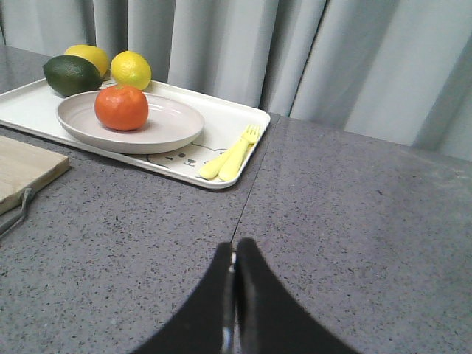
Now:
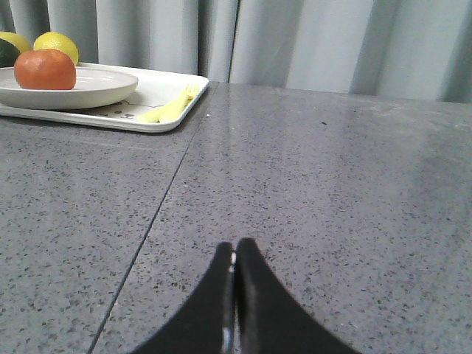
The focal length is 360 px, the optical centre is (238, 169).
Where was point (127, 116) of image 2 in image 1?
[189, 162]
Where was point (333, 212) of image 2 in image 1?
[374, 329]
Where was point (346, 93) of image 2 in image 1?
[408, 146]
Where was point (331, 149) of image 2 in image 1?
[382, 234]
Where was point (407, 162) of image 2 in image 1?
[459, 265]
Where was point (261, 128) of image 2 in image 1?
[314, 192]
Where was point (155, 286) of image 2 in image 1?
out of view
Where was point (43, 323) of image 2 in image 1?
out of view
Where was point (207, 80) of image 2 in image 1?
[269, 117]
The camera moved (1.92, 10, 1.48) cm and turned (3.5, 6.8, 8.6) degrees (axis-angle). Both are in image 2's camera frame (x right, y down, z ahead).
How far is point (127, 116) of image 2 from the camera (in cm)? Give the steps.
Same point in image 1: (189, 162)
Lens distortion: small
Without the rotation = (189, 162) rotated by (-3.5, -6.8, -8.6) degrees = (146, 195)
Disparity in y = 195 − 116 = 79 px
Pixels from centre = 195 − 169 = 26 px
Depth = (focal length × move down − pixels from centre × move ahead) / disparity = (360 × 10 − 26 × 1.48) / 79 = (3600 − 38.48) / 79 = 3561.52 / 79 = 45.1 cm
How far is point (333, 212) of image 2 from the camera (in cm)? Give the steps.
Same point in image 1: (374, 329)
Lens distortion: small
Without the rotation = (374, 329) rotated by (-3.5, -6.8, -8.6) degrees = (353, 330)
Disparity in y = 330 − 212 = 118 px
Pixels from centre = 330 − 169 = 161 px
Depth = (focal length × move down − pixels from centre × move ahead) / disparity = (360 × 10 − 161 × 1.48) / 118 = (3600 − 238.28) / 118 = 3361.72 / 118 = 28.5 cm
